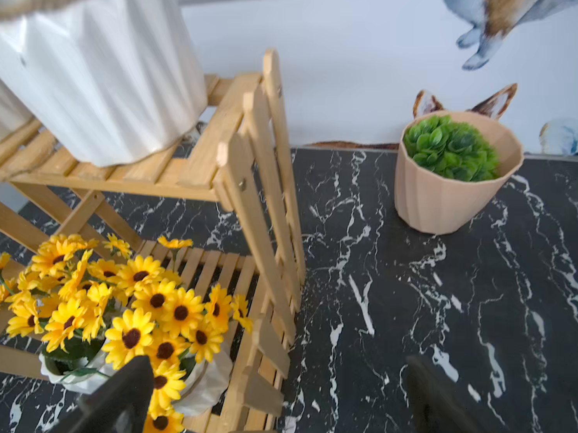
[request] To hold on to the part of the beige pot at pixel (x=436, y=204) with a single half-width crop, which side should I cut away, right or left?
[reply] Left.
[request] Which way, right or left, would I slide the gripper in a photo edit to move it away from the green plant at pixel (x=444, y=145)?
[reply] Left.
